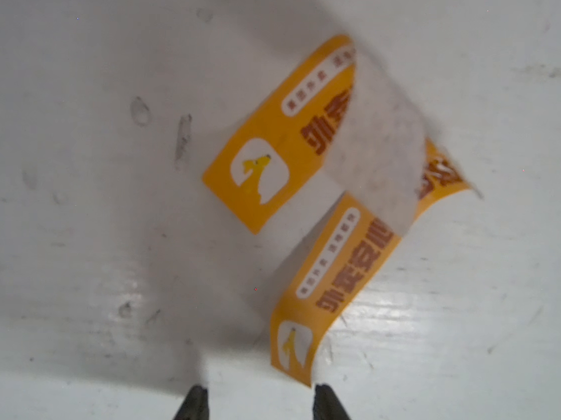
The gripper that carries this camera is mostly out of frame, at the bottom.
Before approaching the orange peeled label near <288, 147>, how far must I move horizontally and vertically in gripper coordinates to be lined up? The alignment correction needed for the orange peeled label near <288, 147> in the gripper frame is 0.7cm to the right and 6.5cm up.
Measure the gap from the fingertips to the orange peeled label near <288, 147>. The gap from the gripper tips to the orange peeled label near <288, 147> is around 6.7cm.
